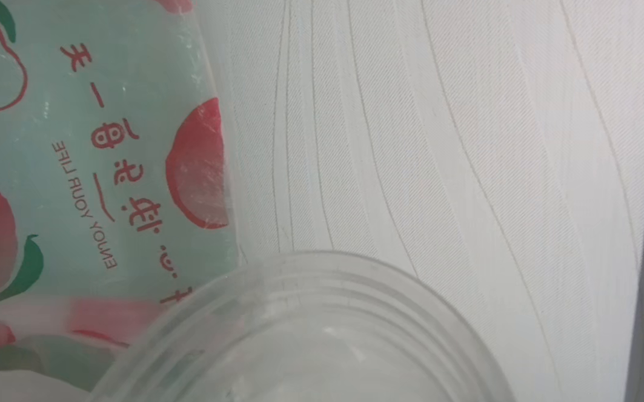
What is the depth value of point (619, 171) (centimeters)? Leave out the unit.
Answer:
37.7
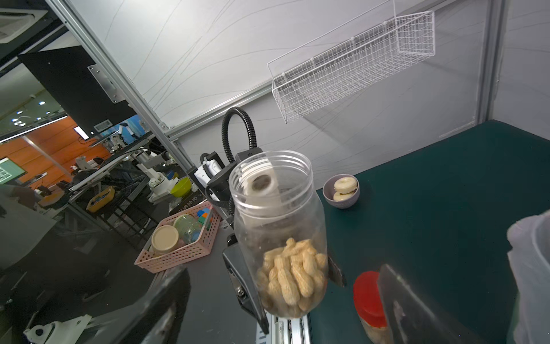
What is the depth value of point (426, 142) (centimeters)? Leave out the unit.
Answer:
72.1
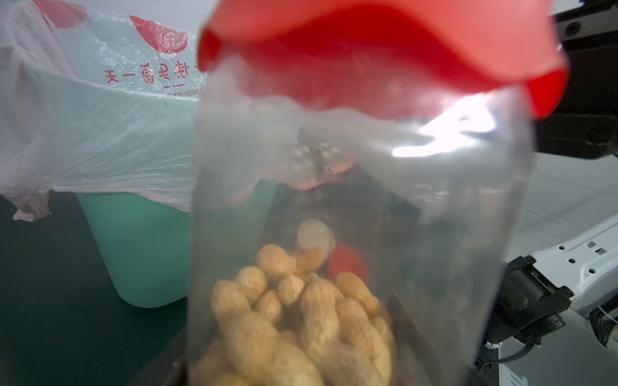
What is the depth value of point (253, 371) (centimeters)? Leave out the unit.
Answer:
5.7
